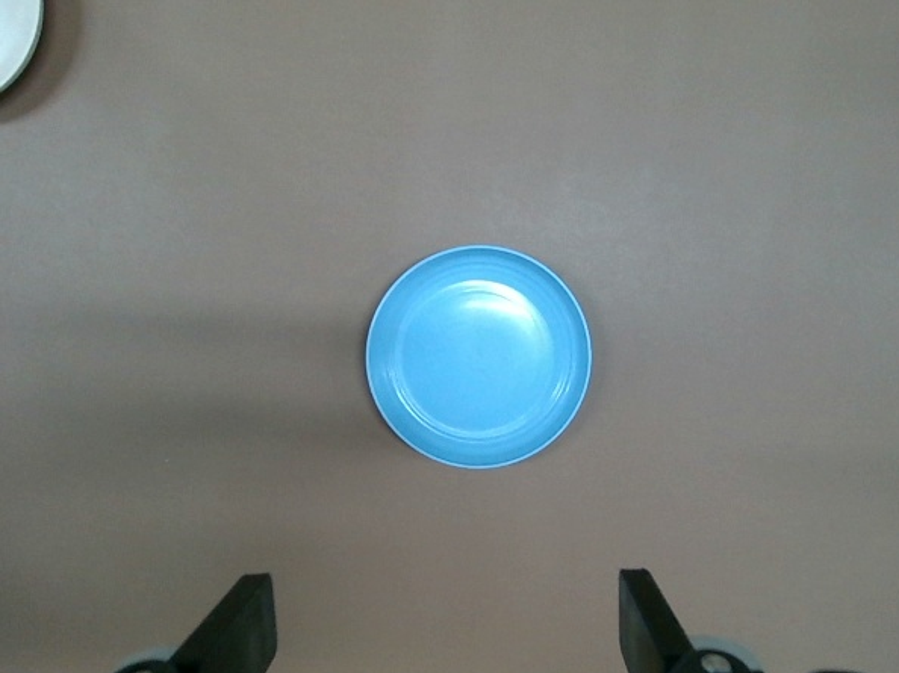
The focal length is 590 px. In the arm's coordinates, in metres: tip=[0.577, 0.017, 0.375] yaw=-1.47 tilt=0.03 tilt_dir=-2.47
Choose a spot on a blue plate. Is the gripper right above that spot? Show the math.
Blue plate: pixel (479, 357)
Spot straight below the gripper: (465, 373)
Error right in the image ≈ 0.013 m
Error up in the image ≈ 0.015 m
Image right, in the arm's axes = (cos(yaw), sin(yaw)) = (cos(-1.47), sin(-1.47)) = (0.101, -0.995)
Image up, in the arm's axes = (-sin(yaw), cos(yaw)) = (0.995, 0.101)
Move = error right * image right + error up * image up = 0.013 * (0.101, -0.995) + 0.015 * (0.995, 0.101) = (0.016, -0.011) m
Target = tip + move = (0.577, 0.017) + (0.016, -0.011) = (0.593, 0.006) m
Length of the move = sqrt(0.016^2 + (-0.011)^2) = 0.019 m
Lined up (within 0.02 m)? 0.019 < 0.02, so yes
